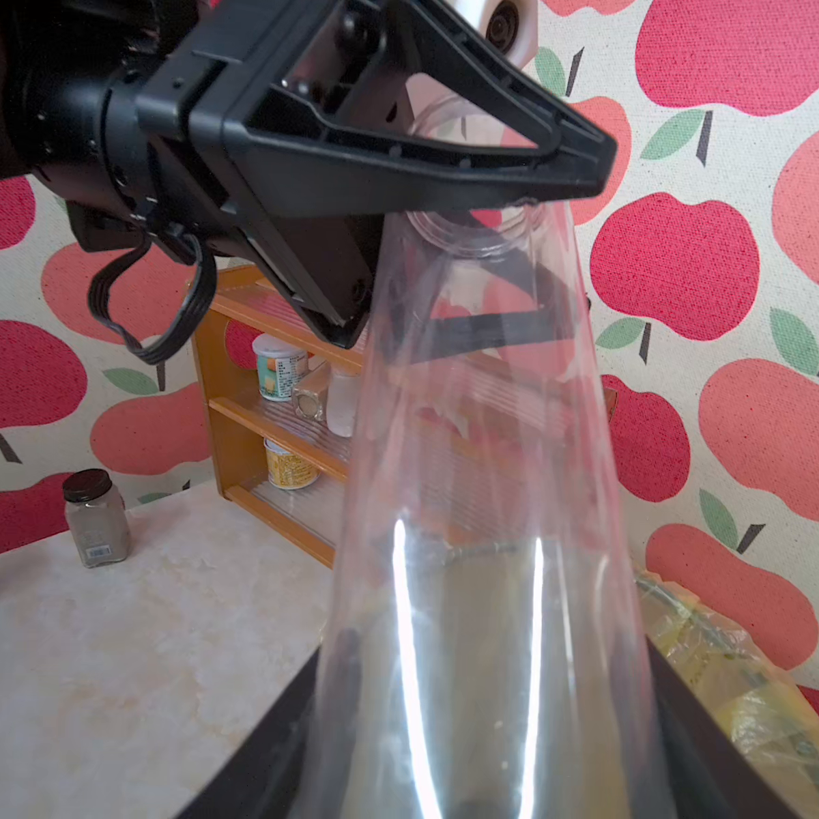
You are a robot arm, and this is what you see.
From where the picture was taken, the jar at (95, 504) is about 52.3 centimeters away.
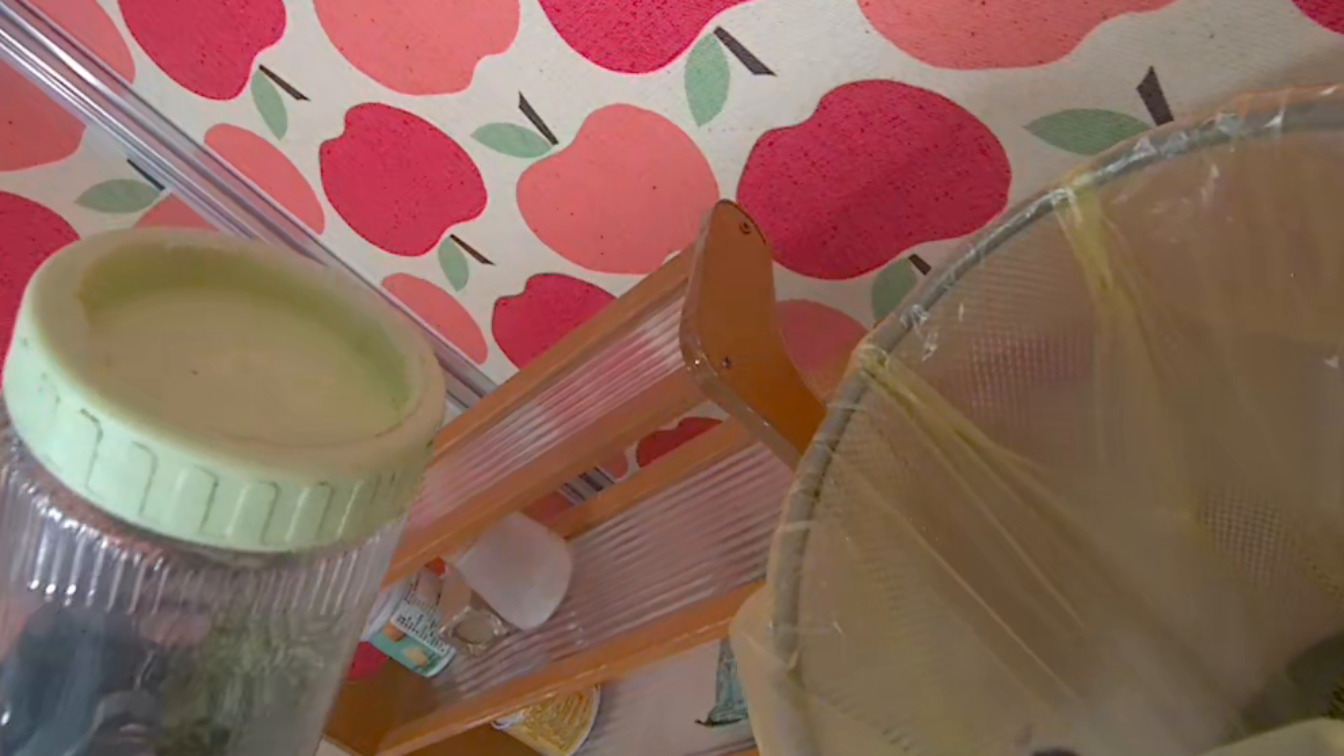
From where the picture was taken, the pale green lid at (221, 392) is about 16.8 centimeters away.
